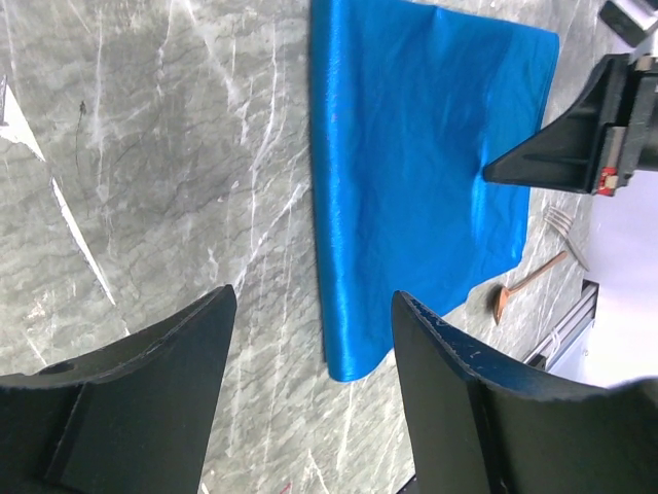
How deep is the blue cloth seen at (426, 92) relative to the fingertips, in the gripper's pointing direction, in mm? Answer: 192 millimetres
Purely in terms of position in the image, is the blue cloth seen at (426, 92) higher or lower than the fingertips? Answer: higher
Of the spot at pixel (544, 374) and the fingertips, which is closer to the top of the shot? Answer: the fingertips
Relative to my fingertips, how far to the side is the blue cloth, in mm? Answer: right 75 millimetres
